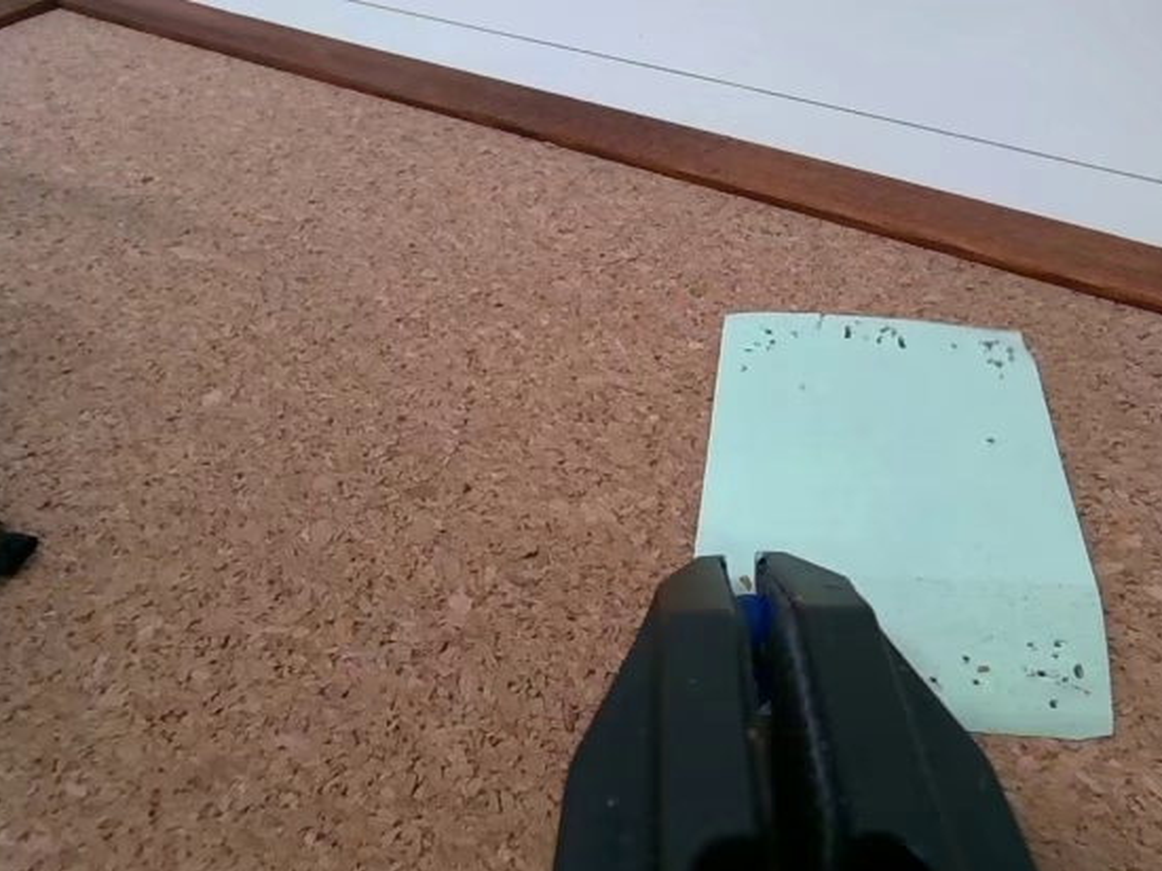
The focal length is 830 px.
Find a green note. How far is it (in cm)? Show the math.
Position in the image: (884, 449)
Opposite edges: (703, 508), (1080, 535)
Apparent span = sqrt((1080 - 703)**2 + (535 - 508)**2) = 378 px
Physical span ~ 5.3 cm
Depth = focal length * physical span / apparent span = 830 * 5.3 / 378 = 11.6 cm
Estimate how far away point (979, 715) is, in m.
0.097
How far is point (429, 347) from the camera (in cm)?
14.3
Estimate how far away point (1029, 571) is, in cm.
11.1
